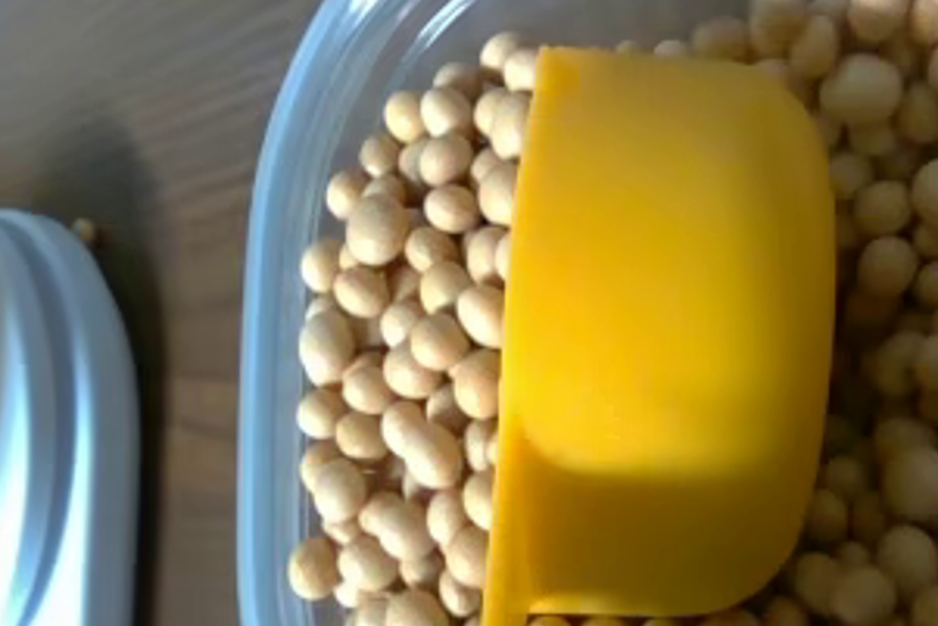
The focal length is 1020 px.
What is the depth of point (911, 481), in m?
0.10
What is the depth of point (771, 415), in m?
0.09
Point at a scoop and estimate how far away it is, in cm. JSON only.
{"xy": [671, 300], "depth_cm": 9.3}
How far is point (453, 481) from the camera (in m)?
0.12
